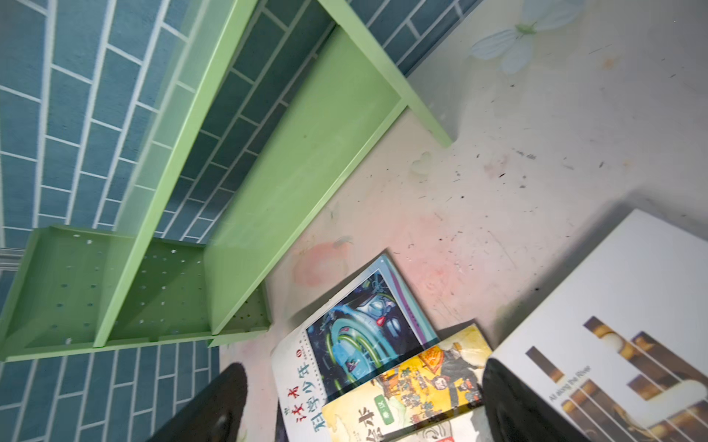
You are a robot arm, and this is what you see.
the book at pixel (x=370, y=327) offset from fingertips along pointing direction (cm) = 19
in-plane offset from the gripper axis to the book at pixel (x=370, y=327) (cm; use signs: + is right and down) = 2, 19
